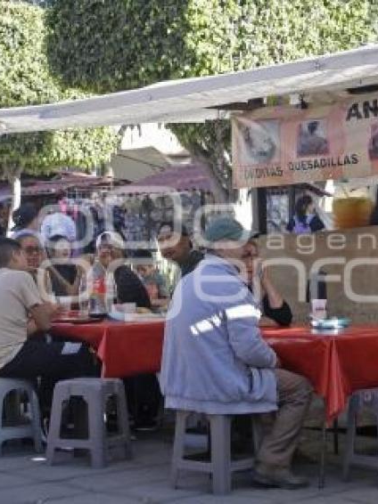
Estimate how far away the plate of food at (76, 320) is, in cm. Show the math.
Opposite edges: (55, 319), (99, 319)
True size ≈ 32.4 cm
Size in the image = 99 − 55 = 44 px
Focal length ≈ 1070 px
Distance from the camera = focal length × true size ÷ size in the image = 1070 × 32.4 ÷ 44 = 787.9 cm
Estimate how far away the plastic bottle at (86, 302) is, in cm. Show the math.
Opposite edges: (87, 276), (83, 316)
True size ≈ 30.5 cm
Size in the image = √((87 − 83)² + (316 − 276)²) = 40 px
Distance from the camera = focal length × true size ÷ size in the image = 1070 × 30.5 ÷ 40 = 815.9 cm
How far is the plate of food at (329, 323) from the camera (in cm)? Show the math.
Opposite edges: (310, 323), (348, 323)
True size ≈ 22.4 cm
Size in the image = 348 − 310 = 38 px
Distance from the camera = focal length × true size ÷ size in the image = 1070 × 22.4 ÷ 38 = 630.7 cm
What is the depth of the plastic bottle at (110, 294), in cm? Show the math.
Opposite edges: (110, 271), (110, 311)
True size ≈ 29.9 cm
Size in the image = 311 − 271 = 40 px
Distance from the camera = focal length × true size ÷ size in the image = 1070 × 29.9 ÷ 40 = 799.8 cm
